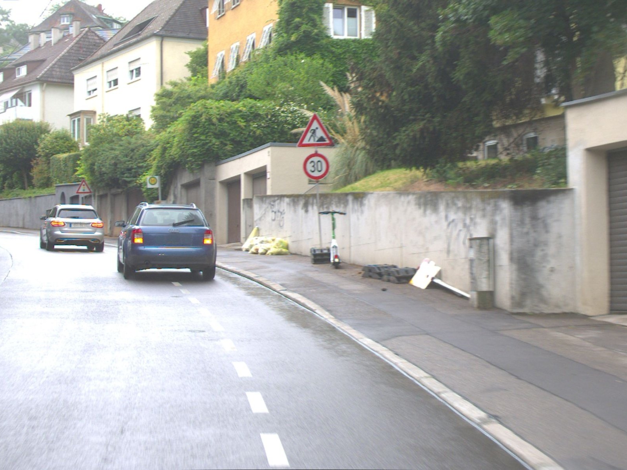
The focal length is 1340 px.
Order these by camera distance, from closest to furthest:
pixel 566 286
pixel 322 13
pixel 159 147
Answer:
pixel 566 286
pixel 322 13
pixel 159 147

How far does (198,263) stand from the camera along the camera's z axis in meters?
24.5

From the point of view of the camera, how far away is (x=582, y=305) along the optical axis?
17.2 m

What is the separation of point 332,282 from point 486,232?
14.4 ft

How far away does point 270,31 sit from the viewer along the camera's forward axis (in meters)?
59.2

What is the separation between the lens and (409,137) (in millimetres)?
23725

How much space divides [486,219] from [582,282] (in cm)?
225

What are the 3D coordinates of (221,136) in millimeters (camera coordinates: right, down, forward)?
(-3197, -3418, 46726)

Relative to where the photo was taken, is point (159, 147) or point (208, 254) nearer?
point (208, 254)

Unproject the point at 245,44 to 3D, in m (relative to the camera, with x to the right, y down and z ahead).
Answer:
(-3.21, -8.88, 62.87)

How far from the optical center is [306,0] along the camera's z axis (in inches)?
2078

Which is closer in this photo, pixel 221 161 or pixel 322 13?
pixel 221 161

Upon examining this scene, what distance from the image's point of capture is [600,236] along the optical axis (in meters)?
17.1

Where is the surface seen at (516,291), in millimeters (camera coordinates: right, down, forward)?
(2643, 726, 17529)

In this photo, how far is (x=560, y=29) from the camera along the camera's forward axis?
64.7 feet

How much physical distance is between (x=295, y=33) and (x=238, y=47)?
449 inches

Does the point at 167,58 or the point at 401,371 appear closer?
the point at 401,371

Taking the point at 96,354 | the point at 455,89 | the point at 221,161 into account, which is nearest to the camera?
the point at 96,354

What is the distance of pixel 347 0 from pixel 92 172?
19.9 m

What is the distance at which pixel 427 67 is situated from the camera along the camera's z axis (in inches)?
950

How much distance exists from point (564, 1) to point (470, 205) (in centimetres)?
553

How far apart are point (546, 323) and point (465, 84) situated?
876cm

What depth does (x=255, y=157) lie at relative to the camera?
43826mm
